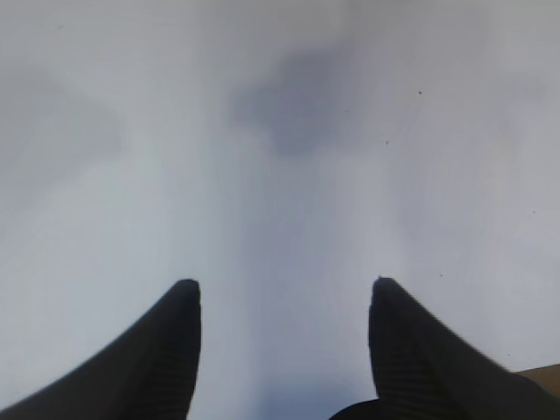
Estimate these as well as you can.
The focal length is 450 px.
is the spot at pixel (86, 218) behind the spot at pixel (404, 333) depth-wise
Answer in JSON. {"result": true}
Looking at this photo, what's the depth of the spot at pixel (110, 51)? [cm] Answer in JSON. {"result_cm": 25.6}
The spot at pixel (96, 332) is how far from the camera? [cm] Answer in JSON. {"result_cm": 27.1}
